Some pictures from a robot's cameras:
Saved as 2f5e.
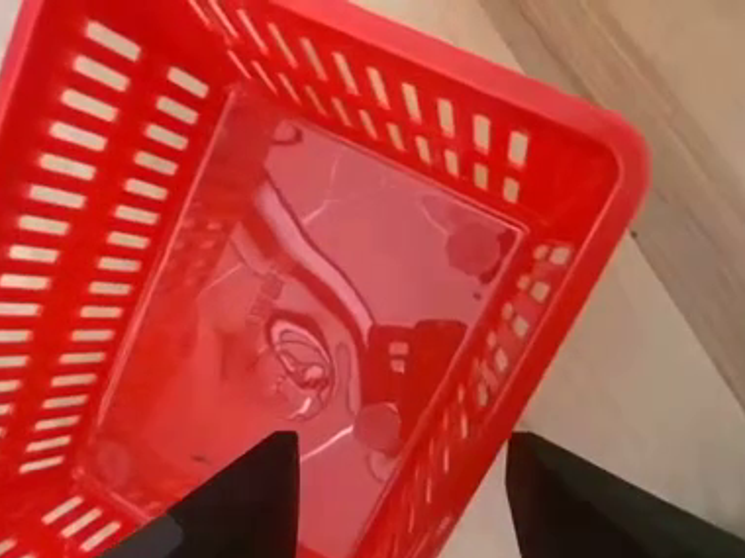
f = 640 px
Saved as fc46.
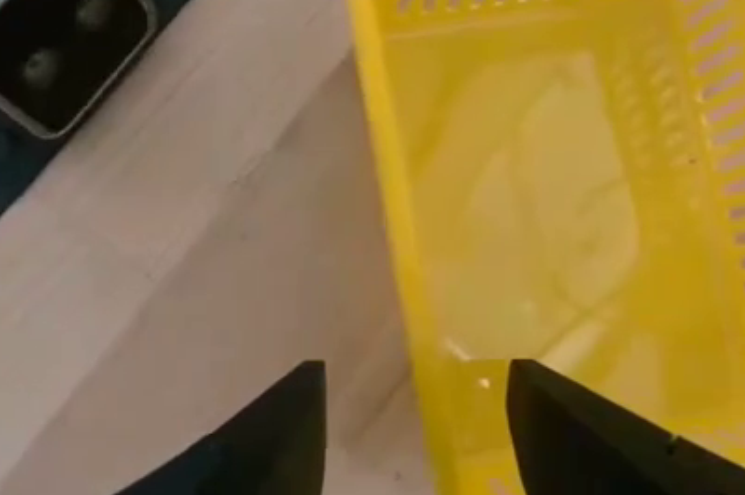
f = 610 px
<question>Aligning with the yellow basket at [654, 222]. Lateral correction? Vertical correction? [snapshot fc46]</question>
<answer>right by 7.3 cm; up by 1.2 cm</answer>
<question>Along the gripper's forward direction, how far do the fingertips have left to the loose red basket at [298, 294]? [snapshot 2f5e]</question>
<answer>7.4 cm</answer>
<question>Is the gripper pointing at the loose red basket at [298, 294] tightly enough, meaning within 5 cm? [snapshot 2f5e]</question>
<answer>yes</answer>
